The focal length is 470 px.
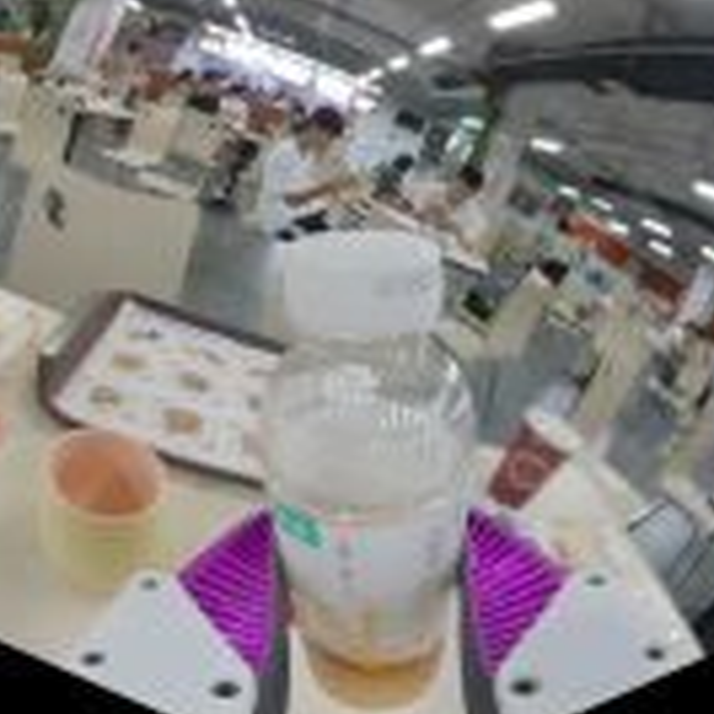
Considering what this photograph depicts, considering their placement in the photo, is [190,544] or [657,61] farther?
[657,61]

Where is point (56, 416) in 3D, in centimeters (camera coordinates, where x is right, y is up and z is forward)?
(-29.1, -6.1, 38.3)

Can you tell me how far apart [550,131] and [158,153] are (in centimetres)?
628.4

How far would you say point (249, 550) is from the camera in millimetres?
116

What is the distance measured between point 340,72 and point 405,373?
838.5cm

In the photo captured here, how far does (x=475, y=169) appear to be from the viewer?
274.0 cm

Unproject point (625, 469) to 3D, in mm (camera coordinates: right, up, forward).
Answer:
(1969, -860, 2991)

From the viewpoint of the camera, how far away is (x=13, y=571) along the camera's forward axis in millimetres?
238

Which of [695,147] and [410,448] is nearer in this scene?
[410,448]

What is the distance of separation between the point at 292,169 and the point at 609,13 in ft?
12.482

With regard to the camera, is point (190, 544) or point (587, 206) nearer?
point (190, 544)

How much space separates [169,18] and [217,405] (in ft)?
27.011

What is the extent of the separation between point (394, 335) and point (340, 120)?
8.616 feet

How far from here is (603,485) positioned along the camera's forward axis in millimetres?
1506

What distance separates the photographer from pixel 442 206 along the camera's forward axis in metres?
2.741

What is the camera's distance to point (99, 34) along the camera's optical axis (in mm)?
4708

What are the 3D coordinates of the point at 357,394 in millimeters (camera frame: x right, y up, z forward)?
(0, -8, 96)

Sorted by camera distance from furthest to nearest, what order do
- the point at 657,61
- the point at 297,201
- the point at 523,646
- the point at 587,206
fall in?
the point at 587,206, the point at 657,61, the point at 297,201, the point at 523,646

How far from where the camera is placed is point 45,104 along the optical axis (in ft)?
4.947

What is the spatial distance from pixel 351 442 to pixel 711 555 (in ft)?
11.712

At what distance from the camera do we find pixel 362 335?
0.092m

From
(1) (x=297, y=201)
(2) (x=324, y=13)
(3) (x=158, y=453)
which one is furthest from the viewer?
(2) (x=324, y=13)

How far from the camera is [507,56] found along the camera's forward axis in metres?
5.460
